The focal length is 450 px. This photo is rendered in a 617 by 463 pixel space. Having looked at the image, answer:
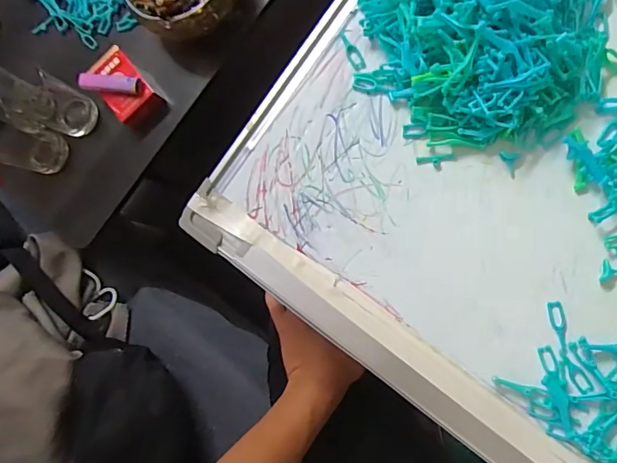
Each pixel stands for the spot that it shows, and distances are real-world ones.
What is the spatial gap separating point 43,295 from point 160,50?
366 millimetres

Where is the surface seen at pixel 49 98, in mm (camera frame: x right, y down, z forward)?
(-320, -164, 642)

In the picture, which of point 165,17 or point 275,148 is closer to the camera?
point 275,148

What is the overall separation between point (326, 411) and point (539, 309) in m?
0.228

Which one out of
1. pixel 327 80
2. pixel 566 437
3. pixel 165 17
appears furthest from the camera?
pixel 165 17

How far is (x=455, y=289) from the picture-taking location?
37.5 cm

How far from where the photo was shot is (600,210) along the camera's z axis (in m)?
0.342

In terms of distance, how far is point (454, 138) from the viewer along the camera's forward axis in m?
0.383

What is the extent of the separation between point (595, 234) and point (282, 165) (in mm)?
279

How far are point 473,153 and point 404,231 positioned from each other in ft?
0.296

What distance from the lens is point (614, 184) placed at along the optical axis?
13.56 inches

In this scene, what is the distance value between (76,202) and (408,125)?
0.488m

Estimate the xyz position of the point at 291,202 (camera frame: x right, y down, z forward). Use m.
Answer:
(-0.012, -0.025, 0.424)

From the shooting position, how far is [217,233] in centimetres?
43.3

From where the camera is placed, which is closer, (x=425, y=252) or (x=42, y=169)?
(x=425, y=252)

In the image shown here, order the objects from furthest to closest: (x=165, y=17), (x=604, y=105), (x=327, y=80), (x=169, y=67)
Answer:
(x=169, y=67), (x=165, y=17), (x=327, y=80), (x=604, y=105)

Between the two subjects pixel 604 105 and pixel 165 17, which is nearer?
pixel 604 105

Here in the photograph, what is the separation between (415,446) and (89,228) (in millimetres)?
513

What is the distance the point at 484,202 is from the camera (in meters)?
0.377

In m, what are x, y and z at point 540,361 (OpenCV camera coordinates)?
(0.190, 0.106, 0.342)

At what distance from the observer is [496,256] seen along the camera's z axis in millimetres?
369

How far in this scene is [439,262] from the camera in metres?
0.382

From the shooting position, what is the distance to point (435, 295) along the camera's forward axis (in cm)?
37.8
